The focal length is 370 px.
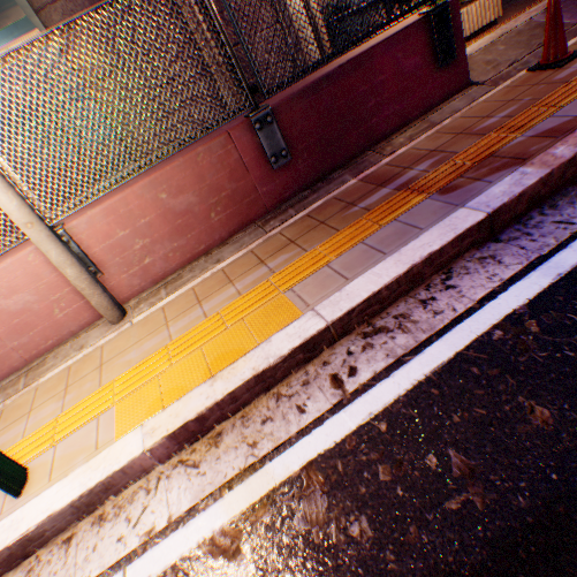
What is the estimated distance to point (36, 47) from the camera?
9.07ft

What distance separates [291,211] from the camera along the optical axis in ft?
13.2

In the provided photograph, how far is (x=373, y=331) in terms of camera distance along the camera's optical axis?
247 cm

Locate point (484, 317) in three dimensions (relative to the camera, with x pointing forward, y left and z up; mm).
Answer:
(2211, -1158, -169)

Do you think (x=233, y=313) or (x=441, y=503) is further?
(x=233, y=313)

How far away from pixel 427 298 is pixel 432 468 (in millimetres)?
1131

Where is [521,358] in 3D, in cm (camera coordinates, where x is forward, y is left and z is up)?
(192, -119, -36)

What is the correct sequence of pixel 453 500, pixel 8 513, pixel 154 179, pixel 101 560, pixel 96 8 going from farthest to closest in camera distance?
pixel 154 179
pixel 96 8
pixel 8 513
pixel 101 560
pixel 453 500

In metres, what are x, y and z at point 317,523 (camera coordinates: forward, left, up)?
(1.71, -0.13, -1.09)

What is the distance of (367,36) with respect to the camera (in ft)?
12.2

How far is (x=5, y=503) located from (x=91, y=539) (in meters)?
0.75

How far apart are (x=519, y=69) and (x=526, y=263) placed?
11.3ft

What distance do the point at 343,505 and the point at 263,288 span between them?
1.75 m

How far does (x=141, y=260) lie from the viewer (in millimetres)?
3846

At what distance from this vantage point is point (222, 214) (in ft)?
13.1

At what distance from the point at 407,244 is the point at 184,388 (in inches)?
74.1

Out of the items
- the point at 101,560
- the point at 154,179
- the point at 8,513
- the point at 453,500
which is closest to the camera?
the point at 453,500

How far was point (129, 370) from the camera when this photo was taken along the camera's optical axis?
2957mm

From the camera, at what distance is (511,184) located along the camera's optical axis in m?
2.75

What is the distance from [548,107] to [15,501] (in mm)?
5255

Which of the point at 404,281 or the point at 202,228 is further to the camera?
the point at 202,228

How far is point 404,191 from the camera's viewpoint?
3346 millimetres

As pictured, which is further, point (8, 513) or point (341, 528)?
point (8, 513)
